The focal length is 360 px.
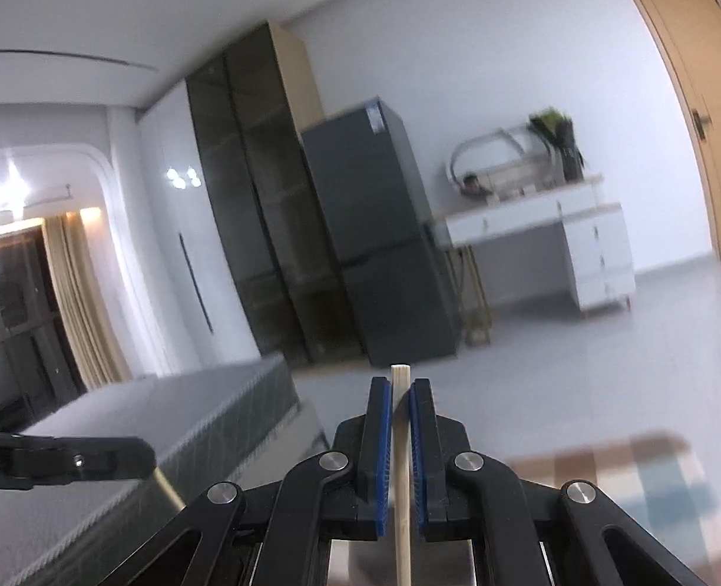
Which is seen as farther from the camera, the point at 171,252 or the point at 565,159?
the point at 171,252

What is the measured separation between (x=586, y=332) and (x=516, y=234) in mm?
783

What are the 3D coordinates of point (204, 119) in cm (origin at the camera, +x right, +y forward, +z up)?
(-109.8, 211.7, 117.2)

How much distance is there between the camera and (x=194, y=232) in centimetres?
236.6

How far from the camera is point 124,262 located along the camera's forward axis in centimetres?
243.7

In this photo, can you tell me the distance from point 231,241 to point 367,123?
1.16 meters

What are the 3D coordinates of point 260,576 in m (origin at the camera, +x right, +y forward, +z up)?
(-0.020, 0.049, -0.050)

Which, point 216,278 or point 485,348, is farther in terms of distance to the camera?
point 216,278

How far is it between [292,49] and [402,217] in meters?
1.46

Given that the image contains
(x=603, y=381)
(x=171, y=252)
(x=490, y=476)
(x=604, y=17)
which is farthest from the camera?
(x=171, y=252)

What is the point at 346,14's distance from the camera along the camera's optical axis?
6.593 feet

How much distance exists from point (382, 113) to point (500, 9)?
1.19m

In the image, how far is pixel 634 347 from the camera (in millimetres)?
1202

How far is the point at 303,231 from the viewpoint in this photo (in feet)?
6.75

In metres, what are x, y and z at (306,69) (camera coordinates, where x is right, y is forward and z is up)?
(-0.414, 2.141, 1.525)

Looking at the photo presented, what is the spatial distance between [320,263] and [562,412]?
1485 millimetres

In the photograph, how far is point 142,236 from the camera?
7.904 ft

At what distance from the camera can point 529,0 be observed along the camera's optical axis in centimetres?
157.2

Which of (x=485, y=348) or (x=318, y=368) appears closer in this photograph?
(x=485, y=348)

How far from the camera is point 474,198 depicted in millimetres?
2031

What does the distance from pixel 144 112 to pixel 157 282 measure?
1474 millimetres

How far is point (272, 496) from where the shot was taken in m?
0.07

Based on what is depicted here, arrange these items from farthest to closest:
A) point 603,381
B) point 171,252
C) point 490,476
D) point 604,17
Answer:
1. point 171,252
2. point 604,17
3. point 603,381
4. point 490,476
